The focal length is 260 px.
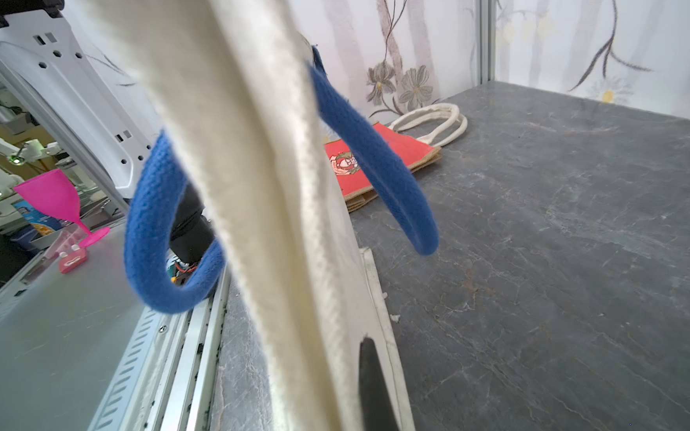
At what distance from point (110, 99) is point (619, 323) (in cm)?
59.0

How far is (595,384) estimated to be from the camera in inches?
7.88

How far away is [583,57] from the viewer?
0.499 metres

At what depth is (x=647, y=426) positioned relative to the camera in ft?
0.584

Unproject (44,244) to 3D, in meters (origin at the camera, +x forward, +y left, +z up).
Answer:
(0.647, 0.733, -0.067)

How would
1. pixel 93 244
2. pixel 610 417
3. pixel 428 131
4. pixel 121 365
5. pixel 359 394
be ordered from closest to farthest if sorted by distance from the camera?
pixel 359 394 < pixel 610 417 < pixel 121 365 < pixel 428 131 < pixel 93 244

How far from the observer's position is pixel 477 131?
0.515m

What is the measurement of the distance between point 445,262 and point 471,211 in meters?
0.092

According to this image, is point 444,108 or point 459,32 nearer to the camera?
point 444,108

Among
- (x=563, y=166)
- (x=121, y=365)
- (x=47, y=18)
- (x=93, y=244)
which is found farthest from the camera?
(x=93, y=244)

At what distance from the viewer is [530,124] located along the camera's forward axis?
0.480m

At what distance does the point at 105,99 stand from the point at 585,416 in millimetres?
565

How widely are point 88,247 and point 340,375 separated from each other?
85.7 cm

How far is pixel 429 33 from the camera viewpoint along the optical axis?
671 millimetres

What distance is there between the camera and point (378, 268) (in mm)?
341

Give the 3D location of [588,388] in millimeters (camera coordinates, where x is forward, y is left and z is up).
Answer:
(200, -181, -120)

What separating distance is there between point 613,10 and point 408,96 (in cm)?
41.1

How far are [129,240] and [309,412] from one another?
6.8 centimetres

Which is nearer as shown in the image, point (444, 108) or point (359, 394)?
point (359, 394)

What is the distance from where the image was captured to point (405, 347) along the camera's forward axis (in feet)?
0.851

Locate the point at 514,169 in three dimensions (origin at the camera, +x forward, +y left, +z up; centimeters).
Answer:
(40.1, -25.7, 6.5)

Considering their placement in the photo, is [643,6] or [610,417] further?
[643,6]

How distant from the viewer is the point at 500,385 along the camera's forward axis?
8.51 inches
